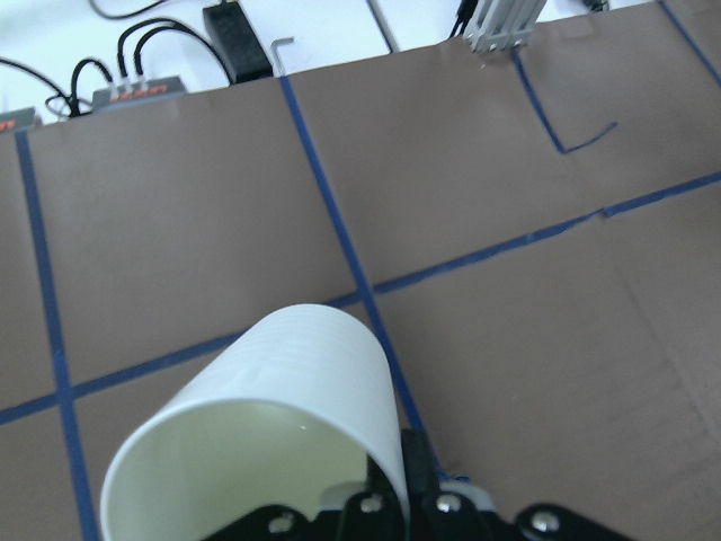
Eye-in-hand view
Tell me the distance from the viewpoint to pixel <275, 374>. Use centimetres.
=> 12.3 centimeters.
Which is further off, pixel <301, 50> or pixel <620, 460>?
=> Pixel <301, 50>.
dist pixel <607, 478> to pixel <275, 374> (centimetres)?
=> 38.5 centimeters.
Is pixel <515, 148> nearer to the camera than pixel <607, 478>, or the other way round?
=> Pixel <607, 478>.
